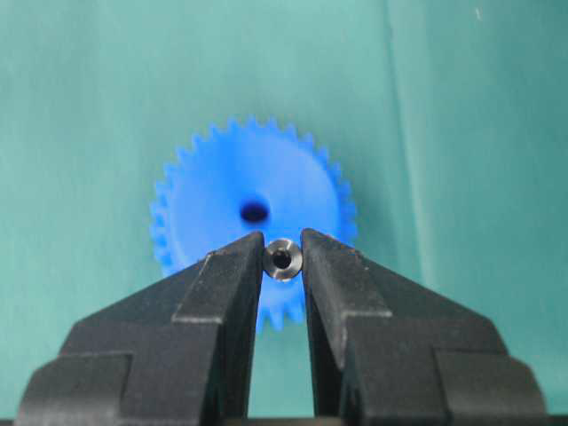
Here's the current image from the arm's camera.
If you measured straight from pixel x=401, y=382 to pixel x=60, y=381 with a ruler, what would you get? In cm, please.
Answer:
4.4
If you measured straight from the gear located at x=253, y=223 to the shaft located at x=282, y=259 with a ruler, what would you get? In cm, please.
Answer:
8.6
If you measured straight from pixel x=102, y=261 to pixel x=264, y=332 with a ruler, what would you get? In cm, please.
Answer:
8.3
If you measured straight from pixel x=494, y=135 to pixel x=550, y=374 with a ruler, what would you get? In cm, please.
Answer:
11.7
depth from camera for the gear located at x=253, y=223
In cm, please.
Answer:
24.6
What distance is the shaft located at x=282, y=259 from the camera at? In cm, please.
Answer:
16.2
